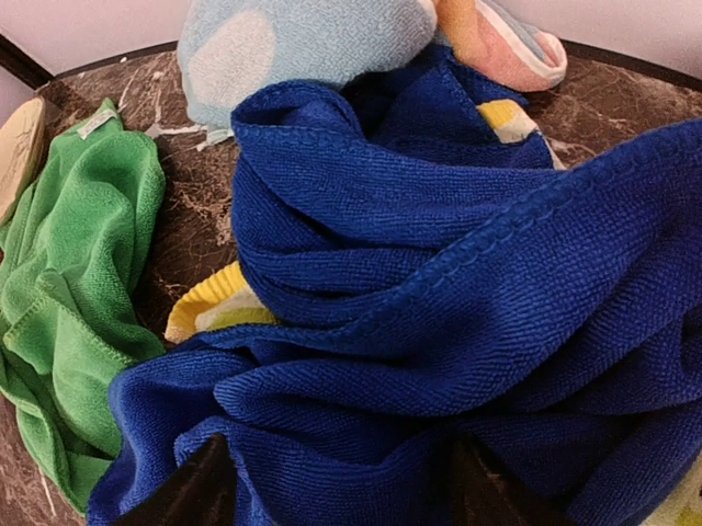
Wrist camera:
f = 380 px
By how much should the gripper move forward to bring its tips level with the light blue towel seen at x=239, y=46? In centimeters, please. 9.5 centimeters
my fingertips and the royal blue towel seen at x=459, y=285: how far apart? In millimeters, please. 56 millimeters
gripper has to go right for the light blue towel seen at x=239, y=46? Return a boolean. False
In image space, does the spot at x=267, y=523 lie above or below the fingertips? Below
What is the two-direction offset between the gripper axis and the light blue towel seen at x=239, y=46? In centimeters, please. Left: 4.2 centimeters / up: 11.0 centimeters
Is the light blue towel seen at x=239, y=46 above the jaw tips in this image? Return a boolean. True
